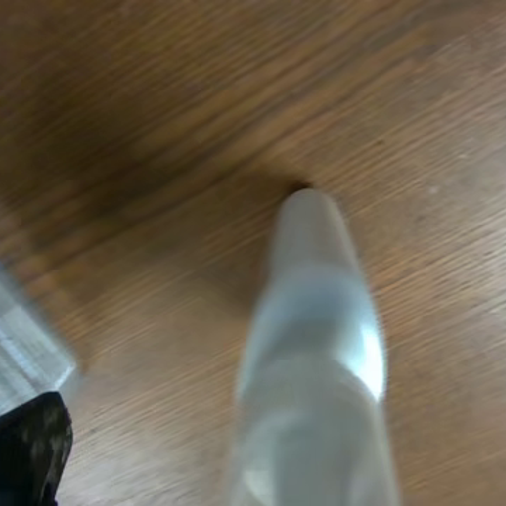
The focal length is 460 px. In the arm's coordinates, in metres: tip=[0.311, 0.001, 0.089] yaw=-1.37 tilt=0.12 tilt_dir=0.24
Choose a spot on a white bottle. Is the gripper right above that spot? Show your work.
White bottle: pixel (311, 457)
Where the gripper would land: (285, 418)
Offset right in the image: about 0.004 m
Offset up in the image: about 0.006 m, after correcting for the viewing angle (in raw pixels, the point is below the landing spot)
Image right, in the arm's axes = (cos(yaw), sin(yaw)) = (cos(-1.37), sin(-1.37)) = (0.199, -0.980)
Image up, in the arm's axes = (-sin(yaw), cos(yaw)) = (0.980, 0.199)
Move = offset right * image right + offset up * image up = 0.004 * (0.199, -0.980) + 0.006 * (0.980, 0.199) = (0.007, -0.003) m
Target = tip + move = (0.311, 0.001) + (0.007, -0.003) = (0.318, -0.002) m
Distance to move = sqrt(0.007^2 + (-0.003)^2) = 0.008 m
Lined up (within 0.02 m)? 0.008 < 0.02, so yes
